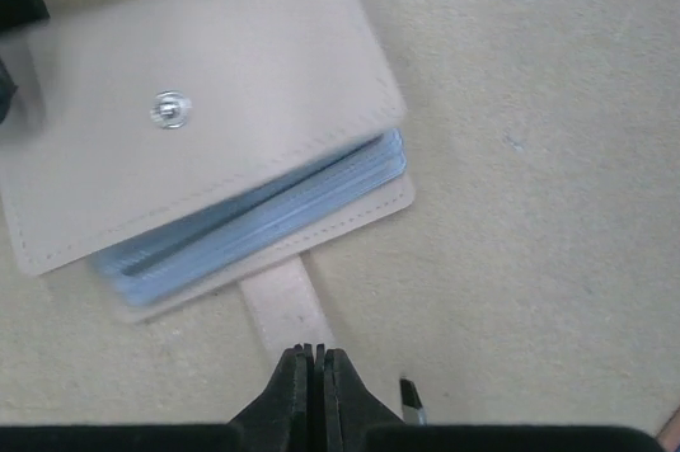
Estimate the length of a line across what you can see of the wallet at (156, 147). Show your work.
Real size: about 10.2 cm
Endpoints: (4, 201), (388, 67)
Size in the image = sqrt((388 - 4)^2 + (201 - 67)^2) = 407 px
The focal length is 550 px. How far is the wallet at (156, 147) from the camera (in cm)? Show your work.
Distance from the camera = focal length * real size / size in the image = 550 * 10.2 / 407 = 13.8 cm
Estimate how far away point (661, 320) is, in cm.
18.4
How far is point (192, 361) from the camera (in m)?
0.187
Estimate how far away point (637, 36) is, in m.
0.167
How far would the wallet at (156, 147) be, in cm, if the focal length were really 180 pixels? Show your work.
Distance from the camera = focal length * real size / size in the image = 180 * 10.2 / 407 = 4.5 cm
